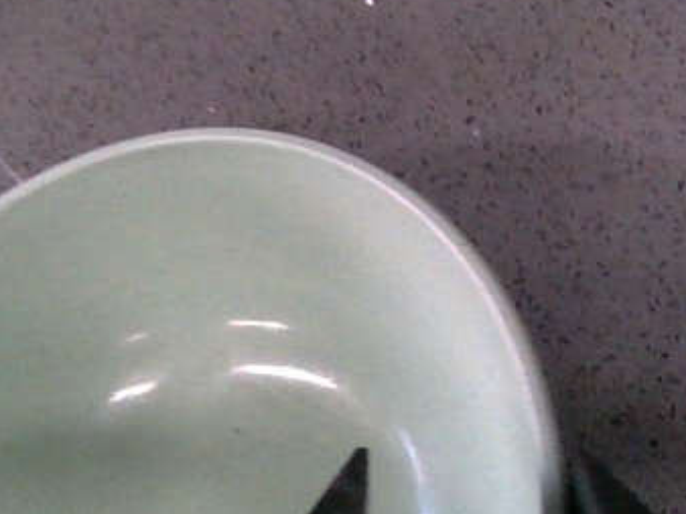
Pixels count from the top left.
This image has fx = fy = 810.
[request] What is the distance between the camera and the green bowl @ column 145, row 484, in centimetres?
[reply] 16.8
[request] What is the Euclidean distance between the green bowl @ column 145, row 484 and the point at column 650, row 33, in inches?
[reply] 6.5
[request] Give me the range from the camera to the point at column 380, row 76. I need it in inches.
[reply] 8.8
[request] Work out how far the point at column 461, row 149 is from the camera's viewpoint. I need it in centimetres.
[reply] 20.8
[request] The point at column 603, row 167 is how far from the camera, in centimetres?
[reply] 19.5
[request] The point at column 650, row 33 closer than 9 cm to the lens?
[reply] nope
